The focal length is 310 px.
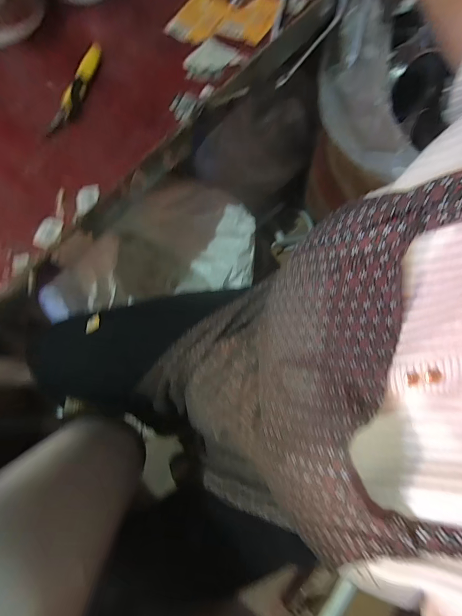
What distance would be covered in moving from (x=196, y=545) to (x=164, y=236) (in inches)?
22.23

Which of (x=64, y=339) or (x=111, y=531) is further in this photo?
(x=64, y=339)

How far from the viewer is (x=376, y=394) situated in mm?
195

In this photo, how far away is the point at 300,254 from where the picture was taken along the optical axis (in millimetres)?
280

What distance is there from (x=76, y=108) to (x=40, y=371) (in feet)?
1.270

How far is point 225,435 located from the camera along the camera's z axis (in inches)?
15.55

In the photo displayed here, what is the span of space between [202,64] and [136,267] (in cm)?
37.7

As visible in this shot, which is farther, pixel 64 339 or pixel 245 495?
pixel 64 339

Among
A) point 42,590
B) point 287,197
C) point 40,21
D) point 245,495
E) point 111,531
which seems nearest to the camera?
point 42,590

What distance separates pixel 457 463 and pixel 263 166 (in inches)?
35.40

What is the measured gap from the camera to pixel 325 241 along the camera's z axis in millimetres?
258

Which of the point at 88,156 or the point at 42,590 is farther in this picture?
the point at 88,156

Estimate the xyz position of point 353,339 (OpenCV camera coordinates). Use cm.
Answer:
(9.1, 2.4, 22.8)

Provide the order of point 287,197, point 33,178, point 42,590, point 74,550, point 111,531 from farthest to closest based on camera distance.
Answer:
point 287,197 > point 33,178 > point 111,531 > point 74,550 > point 42,590

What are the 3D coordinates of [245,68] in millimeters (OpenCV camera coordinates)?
(23, -365, 497)

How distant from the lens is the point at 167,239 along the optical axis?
2.297ft

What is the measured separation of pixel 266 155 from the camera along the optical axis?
2.912ft

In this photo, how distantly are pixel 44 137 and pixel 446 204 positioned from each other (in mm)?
519

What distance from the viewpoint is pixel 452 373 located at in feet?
0.563

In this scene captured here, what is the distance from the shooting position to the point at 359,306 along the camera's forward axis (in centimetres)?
22.8

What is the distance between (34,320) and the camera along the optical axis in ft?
1.531

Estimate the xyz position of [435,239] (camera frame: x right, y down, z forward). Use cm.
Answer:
(12.9, -4.3, 19.7)

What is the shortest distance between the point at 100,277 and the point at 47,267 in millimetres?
97
